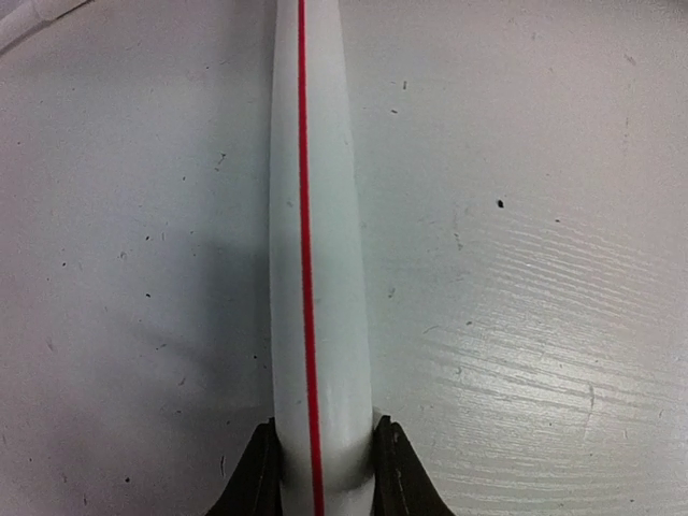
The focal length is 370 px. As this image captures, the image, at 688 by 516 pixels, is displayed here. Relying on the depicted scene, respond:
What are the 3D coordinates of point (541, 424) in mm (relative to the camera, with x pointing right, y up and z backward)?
(61, -51, -88)

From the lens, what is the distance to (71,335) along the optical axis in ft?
0.390

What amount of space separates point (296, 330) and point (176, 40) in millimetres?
160

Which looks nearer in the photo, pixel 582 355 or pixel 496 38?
pixel 582 355

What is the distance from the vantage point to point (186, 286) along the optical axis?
116 millimetres

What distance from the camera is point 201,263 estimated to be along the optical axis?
0.117 m

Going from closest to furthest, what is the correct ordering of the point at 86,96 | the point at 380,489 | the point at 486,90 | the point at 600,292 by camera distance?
the point at 380,489, the point at 600,292, the point at 486,90, the point at 86,96

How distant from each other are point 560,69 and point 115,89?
0.209 meters

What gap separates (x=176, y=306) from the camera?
115mm

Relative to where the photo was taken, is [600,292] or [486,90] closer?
[600,292]

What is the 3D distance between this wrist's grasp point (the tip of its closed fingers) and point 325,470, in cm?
1.3

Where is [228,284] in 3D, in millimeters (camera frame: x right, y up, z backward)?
(-34, -11, -114)

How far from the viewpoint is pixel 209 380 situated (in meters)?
0.106

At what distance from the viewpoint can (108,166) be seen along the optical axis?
138 mm

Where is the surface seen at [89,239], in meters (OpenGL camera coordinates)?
(-0.102, 0.005, -0.129)

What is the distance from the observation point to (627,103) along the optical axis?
0.110 metres

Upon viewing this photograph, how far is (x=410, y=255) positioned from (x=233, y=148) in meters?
0.074

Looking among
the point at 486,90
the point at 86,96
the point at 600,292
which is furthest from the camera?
the point at 86,96

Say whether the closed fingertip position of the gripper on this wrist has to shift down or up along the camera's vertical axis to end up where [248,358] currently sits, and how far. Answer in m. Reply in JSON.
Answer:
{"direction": "up", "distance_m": 0.019}

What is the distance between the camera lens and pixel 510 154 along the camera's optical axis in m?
0.112

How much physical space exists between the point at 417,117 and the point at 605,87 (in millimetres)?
87

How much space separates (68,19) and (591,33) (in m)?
0.353

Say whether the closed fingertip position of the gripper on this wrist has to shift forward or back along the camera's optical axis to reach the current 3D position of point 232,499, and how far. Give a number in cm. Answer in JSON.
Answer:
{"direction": "back", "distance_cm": 3.3}

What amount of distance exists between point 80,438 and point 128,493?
0.030 meters

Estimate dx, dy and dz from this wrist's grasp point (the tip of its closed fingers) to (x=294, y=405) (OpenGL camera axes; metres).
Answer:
(-0.011, 0.012, 0.006)

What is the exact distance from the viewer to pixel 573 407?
8.7 centimetres

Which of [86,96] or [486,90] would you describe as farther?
[86,96]
